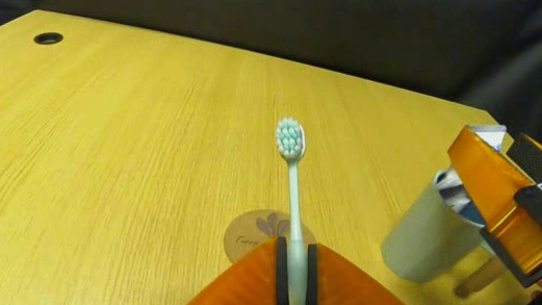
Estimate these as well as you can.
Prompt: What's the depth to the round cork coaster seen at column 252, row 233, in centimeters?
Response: 27.8 cm

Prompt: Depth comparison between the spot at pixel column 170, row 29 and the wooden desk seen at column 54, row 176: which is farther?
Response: the spot at pixel column 170, row 29

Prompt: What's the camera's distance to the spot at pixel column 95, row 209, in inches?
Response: 9.7 in

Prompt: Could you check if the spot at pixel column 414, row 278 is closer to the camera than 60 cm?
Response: yes

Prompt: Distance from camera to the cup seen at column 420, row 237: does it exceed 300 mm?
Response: no

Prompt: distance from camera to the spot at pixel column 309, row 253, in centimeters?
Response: 13.7 cm

